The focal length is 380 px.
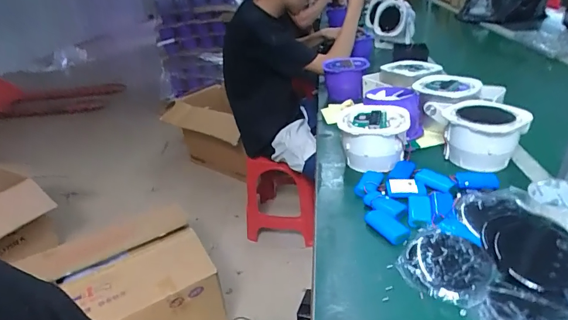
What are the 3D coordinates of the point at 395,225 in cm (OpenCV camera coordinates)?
(17.6, 10.4, 59.1)

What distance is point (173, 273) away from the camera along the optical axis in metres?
1.168

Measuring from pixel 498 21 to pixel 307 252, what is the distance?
198.2 centimetres

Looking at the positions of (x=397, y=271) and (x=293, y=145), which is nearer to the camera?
(x=397, y=271)

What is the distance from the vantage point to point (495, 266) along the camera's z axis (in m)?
0.503

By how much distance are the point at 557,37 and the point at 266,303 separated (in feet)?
5.937

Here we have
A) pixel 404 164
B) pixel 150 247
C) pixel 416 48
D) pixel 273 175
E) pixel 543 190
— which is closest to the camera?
pixel 543 190

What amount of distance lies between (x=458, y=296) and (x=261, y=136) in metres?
1.154

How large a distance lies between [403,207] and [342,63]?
694 millimetres

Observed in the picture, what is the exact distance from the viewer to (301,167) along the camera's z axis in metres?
1.418

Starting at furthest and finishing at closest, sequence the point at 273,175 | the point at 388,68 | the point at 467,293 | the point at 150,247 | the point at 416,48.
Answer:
the point at 273,175 → the point at 416,48 → the point at 150,247 → the point at 388,68 → the point at 467,293

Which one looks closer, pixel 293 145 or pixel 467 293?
pixel 467 293

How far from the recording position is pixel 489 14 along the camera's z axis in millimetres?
2432

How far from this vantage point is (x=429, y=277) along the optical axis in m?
0.498

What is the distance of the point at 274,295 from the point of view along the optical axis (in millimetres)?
1430

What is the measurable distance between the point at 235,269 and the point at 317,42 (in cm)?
104.9

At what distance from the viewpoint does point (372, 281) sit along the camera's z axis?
0.513m

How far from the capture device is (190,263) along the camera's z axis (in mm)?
1188

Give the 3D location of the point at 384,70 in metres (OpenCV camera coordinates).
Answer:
(0.294, -0.263, 1.098)

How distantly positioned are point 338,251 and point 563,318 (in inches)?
10.83

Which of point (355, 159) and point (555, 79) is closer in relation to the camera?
point (355, 159)

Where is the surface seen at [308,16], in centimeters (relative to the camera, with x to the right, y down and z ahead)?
(16.5, -97.3, 255.0)

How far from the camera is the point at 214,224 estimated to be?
1900 mm
